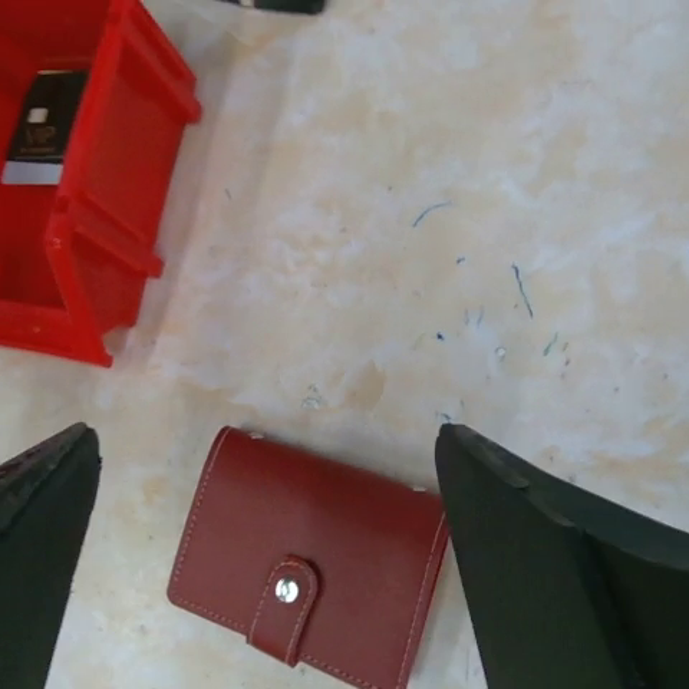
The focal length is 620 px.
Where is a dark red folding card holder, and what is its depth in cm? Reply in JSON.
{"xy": [315, 538], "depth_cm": 24.5}
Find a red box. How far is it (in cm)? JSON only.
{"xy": [19, 264], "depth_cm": 35.1}
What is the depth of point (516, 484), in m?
0.102
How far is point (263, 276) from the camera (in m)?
0.302
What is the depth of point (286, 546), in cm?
24.8
